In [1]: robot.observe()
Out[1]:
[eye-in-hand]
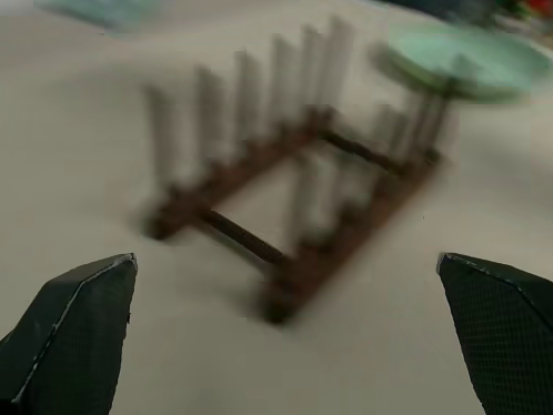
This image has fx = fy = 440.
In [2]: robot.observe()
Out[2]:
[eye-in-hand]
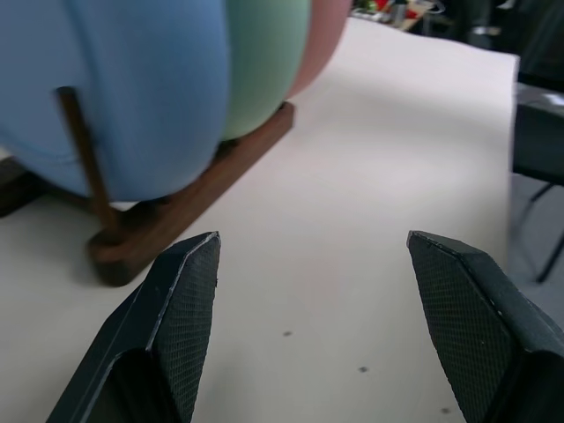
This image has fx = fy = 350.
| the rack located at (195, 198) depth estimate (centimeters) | 21.4 |
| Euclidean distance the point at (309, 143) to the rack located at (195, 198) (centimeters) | 12.9 |
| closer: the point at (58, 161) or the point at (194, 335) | point at (194, 335) |
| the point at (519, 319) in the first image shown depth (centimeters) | 7.5 |
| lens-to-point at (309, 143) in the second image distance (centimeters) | 30.4 |
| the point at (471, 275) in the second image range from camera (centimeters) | 7.0 |
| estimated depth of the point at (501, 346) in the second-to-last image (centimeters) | 8.0 |
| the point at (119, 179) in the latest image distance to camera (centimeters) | 15.7 |
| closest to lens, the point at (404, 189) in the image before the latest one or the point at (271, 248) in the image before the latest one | point at (271, 248) in the image before the latest one |
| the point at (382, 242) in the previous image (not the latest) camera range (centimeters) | 29.8 |
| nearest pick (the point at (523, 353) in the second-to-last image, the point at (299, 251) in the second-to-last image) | point at (523, 353) in the second-to-last image |
